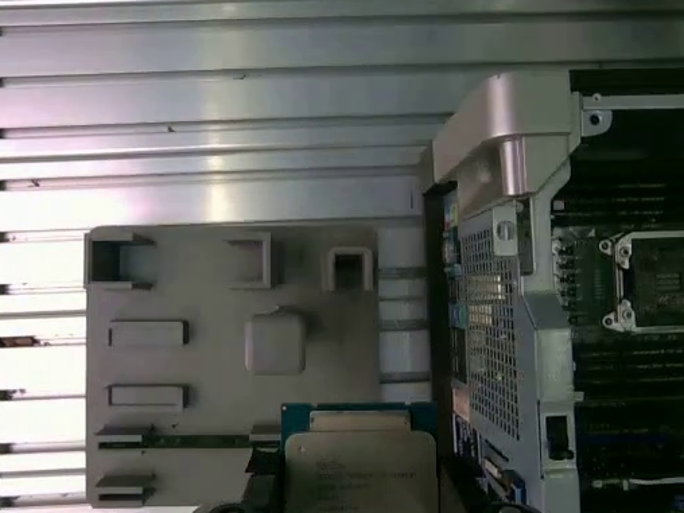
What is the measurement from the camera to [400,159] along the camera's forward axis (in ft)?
1.366

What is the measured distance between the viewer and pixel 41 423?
39.0 cm

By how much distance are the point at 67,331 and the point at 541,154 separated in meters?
0.349

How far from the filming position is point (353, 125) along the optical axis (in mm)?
416

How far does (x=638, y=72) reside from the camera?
0.825 feet

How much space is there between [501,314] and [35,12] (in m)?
0.409

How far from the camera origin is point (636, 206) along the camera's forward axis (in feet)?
1.323

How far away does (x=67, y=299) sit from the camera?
1.299ft

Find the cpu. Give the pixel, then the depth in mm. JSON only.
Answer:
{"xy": [358, 492], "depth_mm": 148}

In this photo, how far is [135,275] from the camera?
0.394 metres

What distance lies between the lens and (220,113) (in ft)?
1.348

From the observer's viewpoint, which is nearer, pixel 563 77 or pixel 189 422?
pixel 563 77

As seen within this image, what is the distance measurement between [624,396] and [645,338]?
0.151ft

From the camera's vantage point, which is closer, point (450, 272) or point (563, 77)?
point (563, 77)

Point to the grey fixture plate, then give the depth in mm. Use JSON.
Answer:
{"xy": [234, 344], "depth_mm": 395}

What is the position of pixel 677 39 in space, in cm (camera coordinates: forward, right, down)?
(43.7, 27.0, -17.4)

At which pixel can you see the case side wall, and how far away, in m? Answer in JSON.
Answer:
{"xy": [504, 275], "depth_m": 0.279}

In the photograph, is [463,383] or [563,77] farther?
[463,383]

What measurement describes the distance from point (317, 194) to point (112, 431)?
23.2 centimetres

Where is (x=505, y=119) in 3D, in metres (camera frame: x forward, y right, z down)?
(0.250, 0.075, -0.063)
